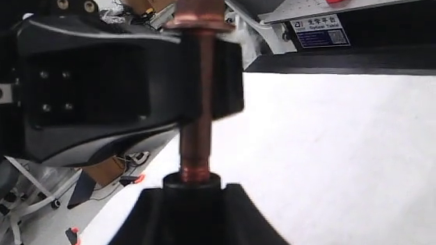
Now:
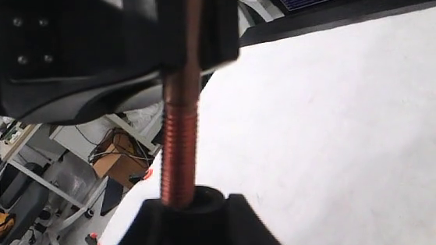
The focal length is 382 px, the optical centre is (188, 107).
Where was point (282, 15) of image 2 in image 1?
[295, 50]
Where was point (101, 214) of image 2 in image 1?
[68, 206]
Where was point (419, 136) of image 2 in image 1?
[422, 196]
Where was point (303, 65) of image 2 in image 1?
[313, 104]
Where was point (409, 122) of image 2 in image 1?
[414, 180]
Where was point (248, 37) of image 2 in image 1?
[259, 65]
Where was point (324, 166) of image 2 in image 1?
[325, 206]
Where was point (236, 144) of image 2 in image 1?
[237, 167]
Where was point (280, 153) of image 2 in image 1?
[281, 184]
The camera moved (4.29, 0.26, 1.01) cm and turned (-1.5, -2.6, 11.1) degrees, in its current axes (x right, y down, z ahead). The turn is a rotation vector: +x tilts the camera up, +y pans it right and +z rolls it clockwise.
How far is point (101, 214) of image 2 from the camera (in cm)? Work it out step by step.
In image 1: (68, 206)
Lens distortion: small
Corrected for the turn = (68, 206) rotated by (1.5, 2.6, -11.1) degrees = (107, 213)
Parallax in x = 107 - 101 = 6 px, too small to triangulate
Depth by eye ≈ 255.9 cm
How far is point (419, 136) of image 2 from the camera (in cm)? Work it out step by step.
In image 1: (422, 196)
Lens distortion: small
Corrected for the turn = (422, 196) rotated by (1.5, 2.6, -11.1) degrees = (458, 139)
Parallax in x = 458 - 419 = 39 px
Pixels from centre = 458 - 188 = 270 px
Depth = (focal length × move right - pixels from centre × move ahead) / parallax = (382 × 4.29 - 270 × 1.01) / 39 = (1638.78 - 272.7) / 39 = 1366.08 / 39 = 35.0 cm
